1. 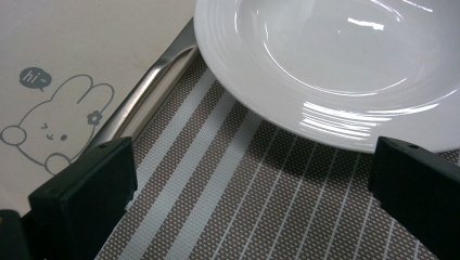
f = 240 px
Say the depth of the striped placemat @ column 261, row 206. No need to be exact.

135 millimetres

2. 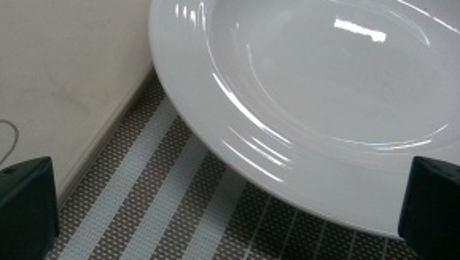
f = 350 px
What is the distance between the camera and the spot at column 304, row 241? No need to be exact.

148 millimetres

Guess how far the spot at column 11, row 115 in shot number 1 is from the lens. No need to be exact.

172 millimetres

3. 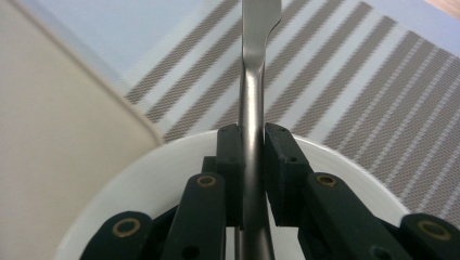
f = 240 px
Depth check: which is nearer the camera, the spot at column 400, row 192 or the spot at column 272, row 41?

The spot at column 400, row 192

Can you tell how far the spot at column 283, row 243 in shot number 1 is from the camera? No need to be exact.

126 millimetres

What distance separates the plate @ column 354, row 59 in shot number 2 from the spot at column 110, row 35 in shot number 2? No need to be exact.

136 millimetres

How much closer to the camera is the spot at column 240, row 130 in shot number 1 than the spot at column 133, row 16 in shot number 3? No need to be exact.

40 millimetres

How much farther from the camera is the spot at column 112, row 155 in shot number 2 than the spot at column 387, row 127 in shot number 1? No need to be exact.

37 millimetres

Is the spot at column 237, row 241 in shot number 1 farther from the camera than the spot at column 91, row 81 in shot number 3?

Nope

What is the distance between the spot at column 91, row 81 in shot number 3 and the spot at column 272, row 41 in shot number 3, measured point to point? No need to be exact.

146 millimetres

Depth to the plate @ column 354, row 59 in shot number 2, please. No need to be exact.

195 millimetres

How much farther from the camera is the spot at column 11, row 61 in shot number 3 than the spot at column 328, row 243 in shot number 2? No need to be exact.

37 millimetres

